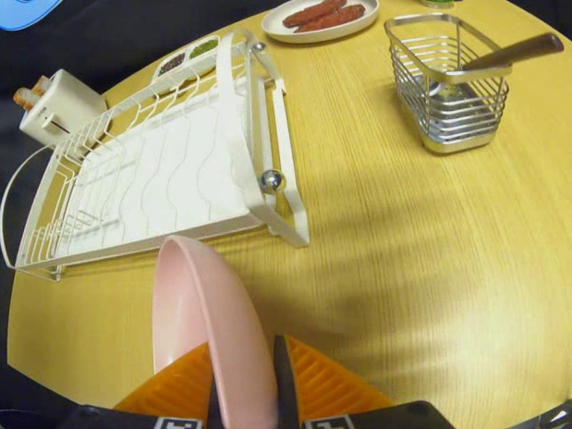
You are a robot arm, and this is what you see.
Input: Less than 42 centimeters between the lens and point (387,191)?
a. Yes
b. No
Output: a. Yes
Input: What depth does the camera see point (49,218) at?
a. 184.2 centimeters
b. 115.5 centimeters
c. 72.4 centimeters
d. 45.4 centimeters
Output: d. 45.4 centimeters
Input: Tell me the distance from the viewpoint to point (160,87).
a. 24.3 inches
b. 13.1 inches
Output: b. 13.1 inches
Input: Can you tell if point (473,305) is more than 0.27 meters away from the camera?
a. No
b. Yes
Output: a. No
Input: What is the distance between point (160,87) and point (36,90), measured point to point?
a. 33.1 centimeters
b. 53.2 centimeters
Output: a. 33.1 centimeters
